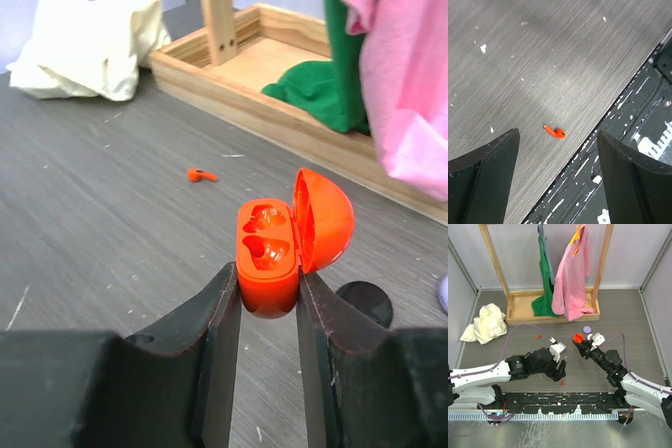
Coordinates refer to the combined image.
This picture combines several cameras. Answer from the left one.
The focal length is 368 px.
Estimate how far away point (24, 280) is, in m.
0.327
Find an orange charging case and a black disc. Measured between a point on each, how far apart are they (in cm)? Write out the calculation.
Orange charging case: at (272, 250), depth ≈ 12.7 cm
Black disc: at (365, 300), depth ≈ 28.8 cm
Gap across the image ≈ 8.8 cm
Depth gap = 28.8 - 12.7 = 16.1 cm
Distance = √(gap across the image² + depth gap²) = √(8.8² + 16.1²) = 18.3 cm
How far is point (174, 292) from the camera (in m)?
0.317
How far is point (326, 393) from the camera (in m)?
0.063
